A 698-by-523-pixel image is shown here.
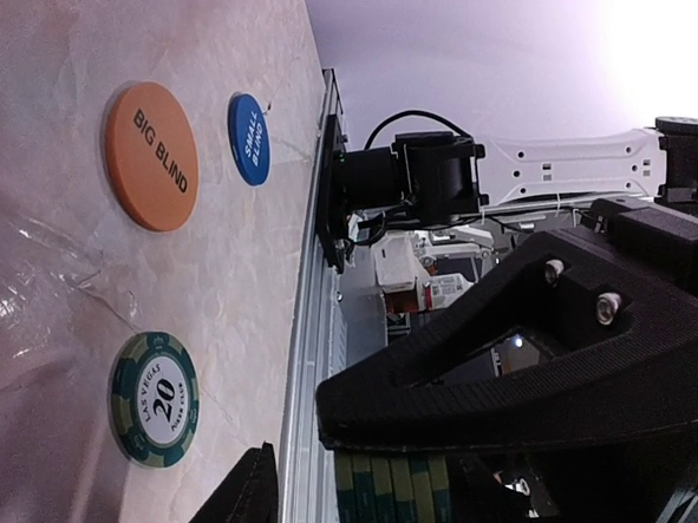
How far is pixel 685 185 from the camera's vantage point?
33.4 centimetres

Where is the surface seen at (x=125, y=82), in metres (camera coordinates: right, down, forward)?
(-0.068, -0.054, 0.106)

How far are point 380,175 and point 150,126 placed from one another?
30.9cm

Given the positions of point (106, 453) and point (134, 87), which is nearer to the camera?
point (106, 453)

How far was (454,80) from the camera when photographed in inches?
22.05

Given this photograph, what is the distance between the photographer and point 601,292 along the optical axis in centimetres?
7.6

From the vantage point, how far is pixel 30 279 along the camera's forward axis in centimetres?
6.9

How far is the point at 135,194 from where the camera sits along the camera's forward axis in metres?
0.106

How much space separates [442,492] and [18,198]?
100 millimetres

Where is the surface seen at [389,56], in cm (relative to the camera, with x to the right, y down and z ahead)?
(5.5, -28.5, 53.0)

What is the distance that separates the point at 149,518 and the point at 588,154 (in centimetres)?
41.9

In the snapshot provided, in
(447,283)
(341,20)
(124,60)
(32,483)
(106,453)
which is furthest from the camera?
(447,283)

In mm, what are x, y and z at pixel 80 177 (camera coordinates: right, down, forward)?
(-66, -21, 87)

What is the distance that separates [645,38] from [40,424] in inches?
29.79

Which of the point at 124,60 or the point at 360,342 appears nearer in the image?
the point at 124,60

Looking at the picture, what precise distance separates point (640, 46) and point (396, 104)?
0.413m

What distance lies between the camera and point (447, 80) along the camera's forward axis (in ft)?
1.844

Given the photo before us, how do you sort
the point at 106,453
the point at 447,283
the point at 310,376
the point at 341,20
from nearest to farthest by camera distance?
the point at 106,453
the point at 310,376
the point at 341,20
the point at 447,283

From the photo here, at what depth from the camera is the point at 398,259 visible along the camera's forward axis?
0.802 m

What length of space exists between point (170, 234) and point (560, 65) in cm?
61.8

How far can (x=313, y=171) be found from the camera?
0.363m

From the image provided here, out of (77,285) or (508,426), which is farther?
(77,285)

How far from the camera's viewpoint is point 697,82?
50.6 cm
